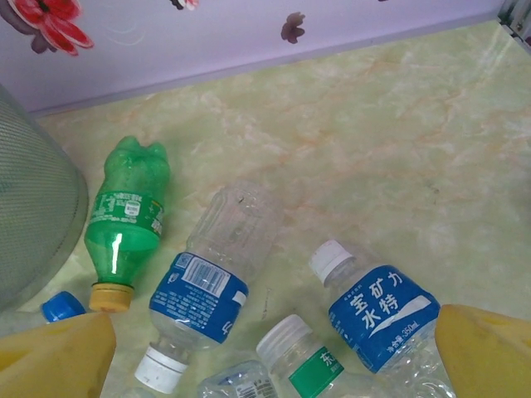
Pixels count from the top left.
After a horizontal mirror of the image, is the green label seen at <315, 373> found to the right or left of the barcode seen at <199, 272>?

left

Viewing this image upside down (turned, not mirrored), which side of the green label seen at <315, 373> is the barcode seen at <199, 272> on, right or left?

right

